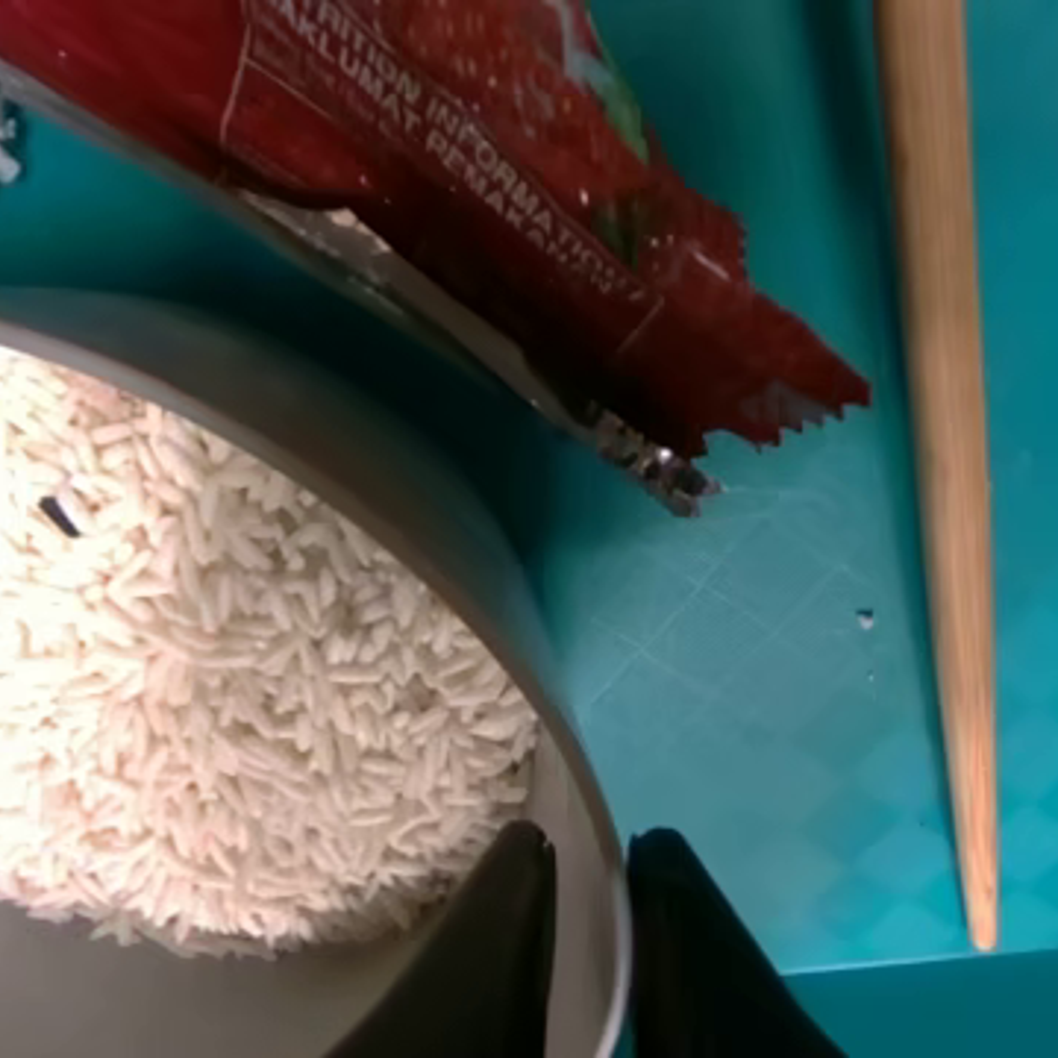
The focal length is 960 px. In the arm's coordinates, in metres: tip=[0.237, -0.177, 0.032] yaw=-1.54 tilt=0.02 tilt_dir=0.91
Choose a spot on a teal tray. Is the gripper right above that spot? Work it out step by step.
Teal tray: pixel (756, 706)
Spot straight below the gripper: (593, 660)
Error right in the picture ≈ 0.023 m
Error up in the picture ≈ -0.007 m
Picture right, in the arm's axes = (cos(yaw), sin(yaw)) = (cos(-1.54), sin(-1.54)) = (0.031, -1.000)
Picture up, in the arm's axes = (-sin(yaw), cos(yaw)) = (1.000, 0.031)
Move = error right * picture right + error up * picture up = 0.023 * (0.031, -1.000) + (-0.007) * (1.000, 0.031) = (-0.006, -0.023) m
Target = tip + move = (0.237, -0.177) + (-0.006, -0.023) = (0.231, -0.200) m
Distance to move = sqrt((-0.006)^2 + (-0.023)^2) = 0.024 m
Lined up (within 0.02 m)? 0.024 >= 0.02, so no
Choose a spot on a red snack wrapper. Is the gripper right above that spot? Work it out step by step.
Red snack wrapper: pixel (436, 116)
Spot straight below the gripper: (593, 660)
Error right in the picture ≈ -0.013 m
Error up in the picture ≈ 0.068 m
Picture right, in the arm's axes = (cos(yaw), sin(yaw)) = (cos(-1.54), sin(-1.54)) = (0.031, -1.000)
Picture up, in the arm's axes = (-sin(yaw), cos(yaw)) = (1.000, 0.031)
Move = error right * picture right + error up * picture up = -0.013 * (0.031, -1.000) + 0.068 * (1.000, 0.031) = (0.068, 0.015) m
Target = tip + move = (0.237, -0.177) + (0.068, 0.015) = (0.305, -0.162) m
Distance to move = sqrt(0.068^2 + 0.015^2) = 0.070 m
Lined up (within 0.02 m)? 0.070 >= 0.02, so no
